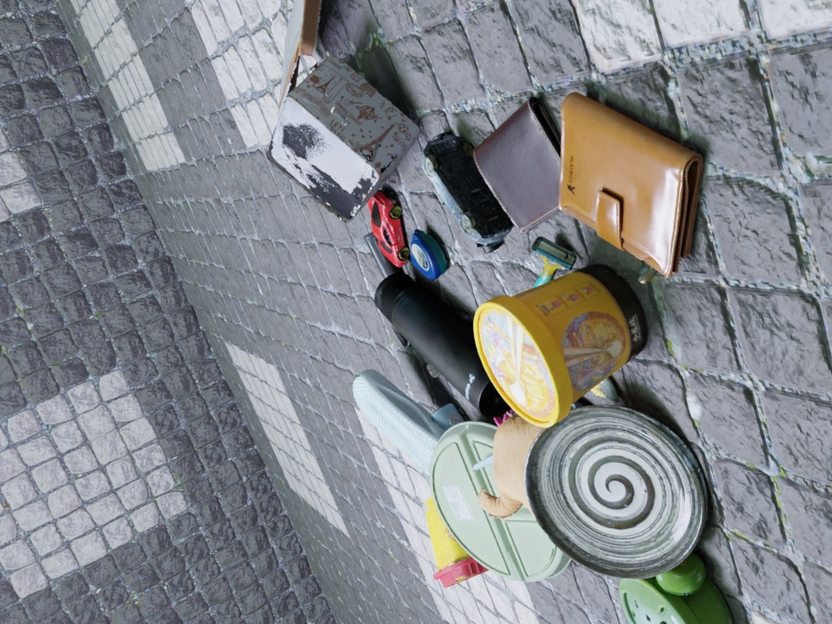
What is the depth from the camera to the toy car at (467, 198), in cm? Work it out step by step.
Edge pixels: (437, 135), (496, 248)
True size parallel to the image plane ≈ 12.6 cm
Size in pixels = √((496 − 437)² + (248 − 135)²) = 127 px
Focal length ≈ 870 px
Distance = focal length × true size ÷ size in pixels = 870 × 12.6 ÷ 127 = 86.3 cm
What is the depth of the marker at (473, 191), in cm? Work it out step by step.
Edge pixels: (437, 135), (494, 250)
True size parallel to the image plane ≈ 13.2 cm
Size in pixels = √((494 − 437)² + (250 − 135)²) = 128 px
Distance = focal length × true size ÷ size in pixels = 870 × 13.2 ÷ 128 = 89.7 cm
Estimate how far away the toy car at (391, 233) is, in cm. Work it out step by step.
Edge pixels: (381, 189), (394, 266)
True size parallel to the image plane ≈ 9.9 cm
Size in pixels = √((394 − 381)² + (266 − 189)²) = 78 px
Distance = focal length × true size ÷ size in pixels = 870 × 9.9 ÷ 78 = 110.4 cm
